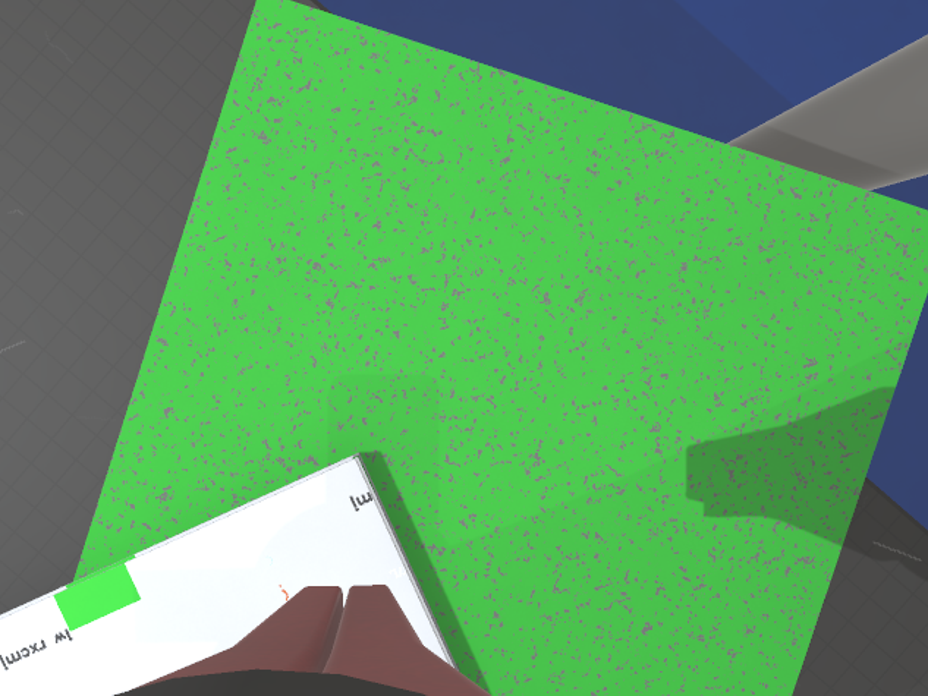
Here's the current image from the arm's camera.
- How far does the hand have to reach forward to get level with the spot at pixel (663, 651)?
- around 12.7 centimetres
- Determine the axial distance between the fingertips and the spot at pixel (169, 497).
- around 12.8 centimetres
- If we only count the gripper's forward direction, how far is the spot at pixel (88, 342) from the fingertips?
- around 13.0 centimetres
- Which way must you shift to be aligned with the spot at pixel (88, 342): left or right?
- left
